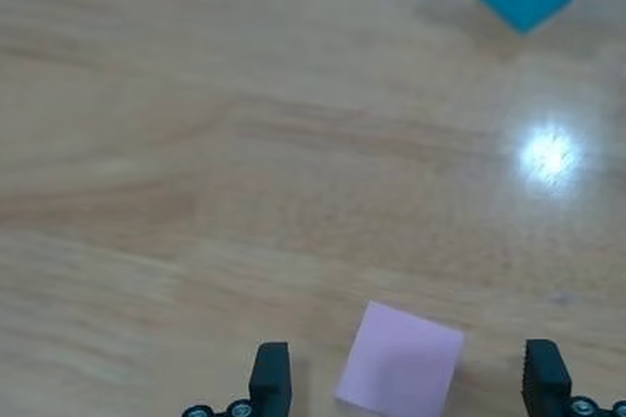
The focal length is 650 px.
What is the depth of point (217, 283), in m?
0.23
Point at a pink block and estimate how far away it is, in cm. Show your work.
Position in the image: (403, 363)
Edge pixels: (350, 351), (449, 384)
Size in pixels = √((449 - 350)² + (384 - 351)²) = 104 px
Physical size ≈ 2.9 cm
Distance = focal length · physical size / size in pixels = 650 · 2.9 / 104 = 18.1 cm
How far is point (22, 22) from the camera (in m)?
0.29
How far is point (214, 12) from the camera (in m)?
0.29
